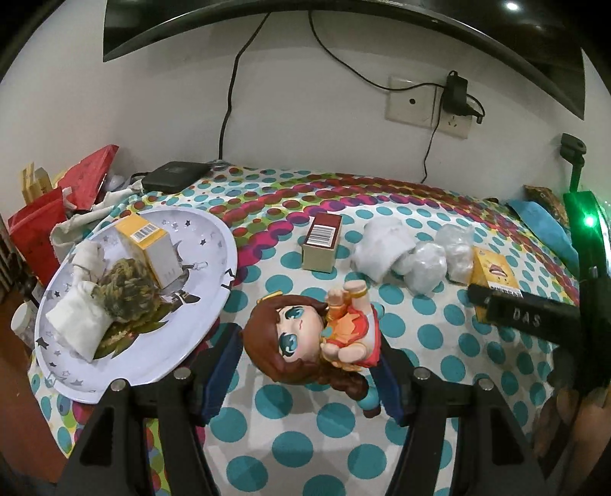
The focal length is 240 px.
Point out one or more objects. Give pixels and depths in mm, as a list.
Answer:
- doll [325, 336]: 85 mm

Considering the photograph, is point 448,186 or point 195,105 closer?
point 195,105

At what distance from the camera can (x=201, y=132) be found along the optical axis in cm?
38.5

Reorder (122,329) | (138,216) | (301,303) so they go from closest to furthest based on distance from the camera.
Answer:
(301,303) < (122,329) < (138,216)

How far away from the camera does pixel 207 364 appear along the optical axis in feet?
0.248

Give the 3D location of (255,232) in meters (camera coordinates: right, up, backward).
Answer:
(-0.053, 0.037, -0.269)

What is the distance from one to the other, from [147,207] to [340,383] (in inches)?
14.69

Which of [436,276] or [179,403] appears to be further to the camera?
[436,276]

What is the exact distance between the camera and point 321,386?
0.465ft

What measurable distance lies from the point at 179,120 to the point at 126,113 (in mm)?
161

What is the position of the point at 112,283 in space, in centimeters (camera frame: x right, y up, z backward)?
(-15.1, -1.6, -14.3)

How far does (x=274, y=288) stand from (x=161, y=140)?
0.444 meters

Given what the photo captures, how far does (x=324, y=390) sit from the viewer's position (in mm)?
140

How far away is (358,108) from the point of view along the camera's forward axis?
13.10 inches

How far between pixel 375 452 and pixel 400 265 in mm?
151

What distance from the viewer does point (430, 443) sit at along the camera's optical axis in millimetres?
40

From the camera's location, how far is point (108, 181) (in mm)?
382

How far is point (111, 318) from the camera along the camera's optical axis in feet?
0.497
